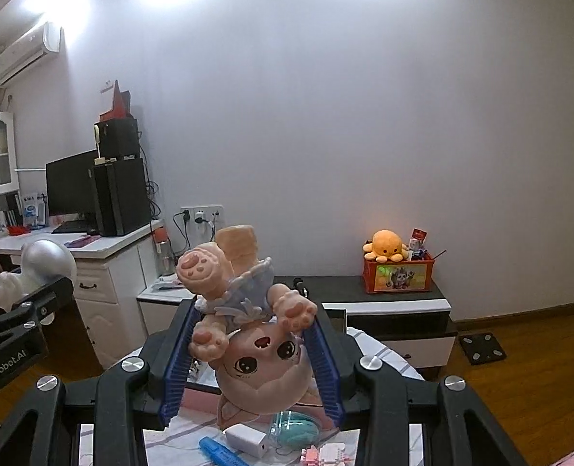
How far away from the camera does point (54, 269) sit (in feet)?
0.51

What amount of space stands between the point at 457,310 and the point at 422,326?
1.814ft

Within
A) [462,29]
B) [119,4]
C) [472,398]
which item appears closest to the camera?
[472,398]

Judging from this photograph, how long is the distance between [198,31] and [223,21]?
0.475ft

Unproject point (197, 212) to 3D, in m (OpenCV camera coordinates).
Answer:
(-0.480, -0.113, 1.541)

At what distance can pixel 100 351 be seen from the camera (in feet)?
4.12

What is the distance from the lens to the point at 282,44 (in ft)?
4.17

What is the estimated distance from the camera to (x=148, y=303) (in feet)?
4.22

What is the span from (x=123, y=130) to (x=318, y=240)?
3.753 ft

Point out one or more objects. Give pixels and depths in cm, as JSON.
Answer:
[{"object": "upside-down peach cat-doll figurine", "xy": [255, 338], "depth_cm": 9.3}]

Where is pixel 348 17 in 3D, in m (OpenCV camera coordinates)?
(0.349, -1.082, 1.194)

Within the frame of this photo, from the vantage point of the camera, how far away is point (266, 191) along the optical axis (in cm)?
148.3

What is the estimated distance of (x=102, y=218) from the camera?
49.24 inches

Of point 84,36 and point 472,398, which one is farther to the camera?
point 84,36

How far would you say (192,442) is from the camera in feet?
1.01

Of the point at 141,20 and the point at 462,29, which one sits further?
the point at 141,20

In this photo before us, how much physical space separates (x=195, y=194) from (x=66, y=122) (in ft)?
3.73

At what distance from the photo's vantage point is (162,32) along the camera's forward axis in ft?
4.24
